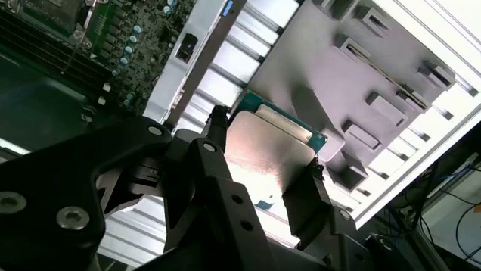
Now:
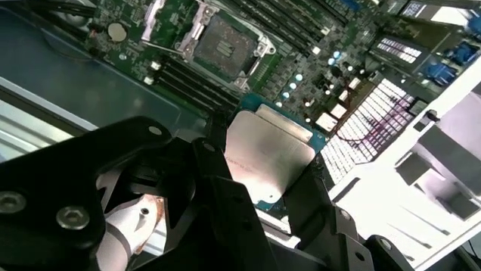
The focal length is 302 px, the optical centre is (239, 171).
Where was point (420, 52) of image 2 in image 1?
out of view
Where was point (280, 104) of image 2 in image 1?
[124, 60]
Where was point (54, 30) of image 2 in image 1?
out of view
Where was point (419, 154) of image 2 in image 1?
hidden
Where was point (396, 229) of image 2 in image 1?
hidden
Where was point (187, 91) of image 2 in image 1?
[27, 46]
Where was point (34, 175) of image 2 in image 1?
on the gripper
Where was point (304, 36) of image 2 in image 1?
out of view
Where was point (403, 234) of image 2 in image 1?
hidden
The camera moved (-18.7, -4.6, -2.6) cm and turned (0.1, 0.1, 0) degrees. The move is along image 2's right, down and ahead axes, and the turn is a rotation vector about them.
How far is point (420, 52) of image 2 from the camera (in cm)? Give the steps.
In image 1: out of view, so can't triangulate
Depth: about 26.2 cm
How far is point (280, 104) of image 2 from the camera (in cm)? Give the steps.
In image 1: (124, 60)
Lens distortion: small
With the camera's turn undone = (124, 60) rotated by (-0.1, -0.1, 0) degrees = (123, 61)
Parallax in x = 123 - 280 = -157 px
Pixels from centre = 123 - 239 = -116 px
Depth = (focal length * move right - pixels from centre * move ahead) / parallax = (302 * (-18.7) - (-116) * (-2.6)) / (-157) = (-5647.4 - 301.6) / (-157) = -5949 / (-157) = 37.9 cm
